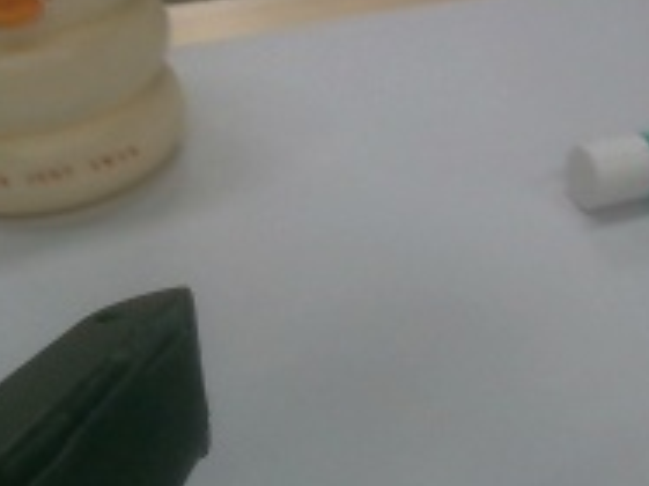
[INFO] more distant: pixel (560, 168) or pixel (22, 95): Pixel (560, 168).
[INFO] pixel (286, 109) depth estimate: 0.347 metres.
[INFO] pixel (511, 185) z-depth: 0.296 metres.
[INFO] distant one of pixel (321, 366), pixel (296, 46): Pixel (296, 46).
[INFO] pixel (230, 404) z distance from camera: 0.223 metres.
